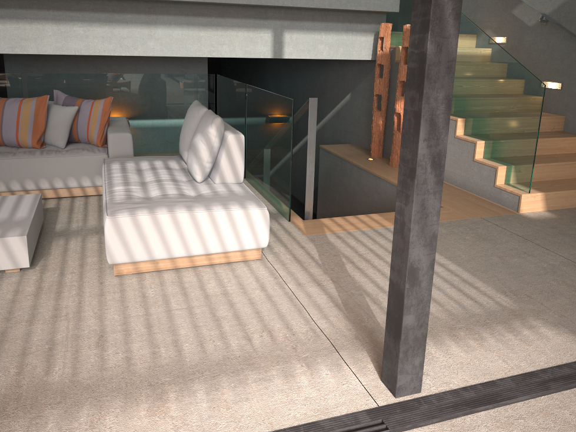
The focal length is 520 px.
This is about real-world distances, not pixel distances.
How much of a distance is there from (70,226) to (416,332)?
2850mm

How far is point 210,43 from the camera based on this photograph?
5691mm

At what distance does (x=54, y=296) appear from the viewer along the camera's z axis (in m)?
2.93

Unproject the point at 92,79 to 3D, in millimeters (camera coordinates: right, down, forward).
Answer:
(-2255, -1564, 5867)

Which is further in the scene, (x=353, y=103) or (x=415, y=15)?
(x=353, y=103)

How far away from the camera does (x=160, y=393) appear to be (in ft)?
7.19

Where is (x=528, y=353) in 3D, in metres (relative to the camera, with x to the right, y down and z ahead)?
(1.14, 0.65, 2.54)

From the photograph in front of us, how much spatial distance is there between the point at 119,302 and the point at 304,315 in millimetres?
1007

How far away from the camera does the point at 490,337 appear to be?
2.66 metres

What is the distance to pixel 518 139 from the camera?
4.60 m

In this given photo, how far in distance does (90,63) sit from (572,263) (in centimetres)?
612

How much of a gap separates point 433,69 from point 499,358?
4.77 feet

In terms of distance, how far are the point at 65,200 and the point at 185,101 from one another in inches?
89.8

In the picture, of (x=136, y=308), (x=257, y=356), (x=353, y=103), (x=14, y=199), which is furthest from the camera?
(x=353, y=103)

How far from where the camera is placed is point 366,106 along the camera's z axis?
22.9ft

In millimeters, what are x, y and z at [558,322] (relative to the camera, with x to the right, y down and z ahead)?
(1439, 561, 2826)

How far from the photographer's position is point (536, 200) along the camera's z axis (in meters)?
4.59

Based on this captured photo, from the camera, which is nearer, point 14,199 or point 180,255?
point 180,255

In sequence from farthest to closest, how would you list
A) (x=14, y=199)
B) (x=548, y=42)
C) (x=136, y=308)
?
1. (x=548, y=42)
2. (x=14, y=199)
3. (x=136, y=308)

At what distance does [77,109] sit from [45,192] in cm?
83

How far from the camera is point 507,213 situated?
455 cm

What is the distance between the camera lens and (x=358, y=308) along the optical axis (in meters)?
2.90
